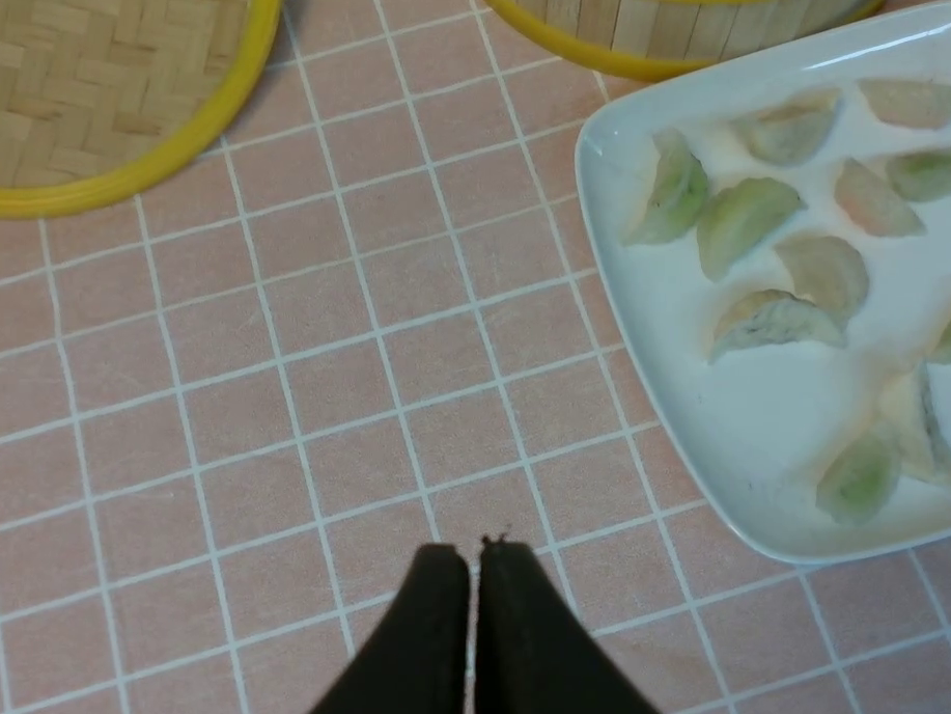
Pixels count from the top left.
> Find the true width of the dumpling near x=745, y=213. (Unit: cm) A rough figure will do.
3
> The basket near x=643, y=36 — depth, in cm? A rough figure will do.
45
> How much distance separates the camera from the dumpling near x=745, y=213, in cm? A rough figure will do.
42
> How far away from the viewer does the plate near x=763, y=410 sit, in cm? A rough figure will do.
41
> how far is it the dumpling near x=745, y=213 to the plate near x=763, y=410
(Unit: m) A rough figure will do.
0.09
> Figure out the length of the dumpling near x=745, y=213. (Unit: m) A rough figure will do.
0.05
